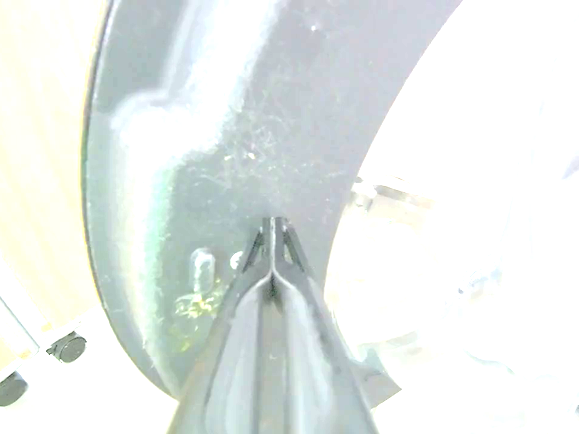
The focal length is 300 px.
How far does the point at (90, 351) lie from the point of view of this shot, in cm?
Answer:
67.3
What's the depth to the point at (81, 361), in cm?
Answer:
65.5
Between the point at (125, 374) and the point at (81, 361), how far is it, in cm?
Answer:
13.1
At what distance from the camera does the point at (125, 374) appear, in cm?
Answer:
62.1
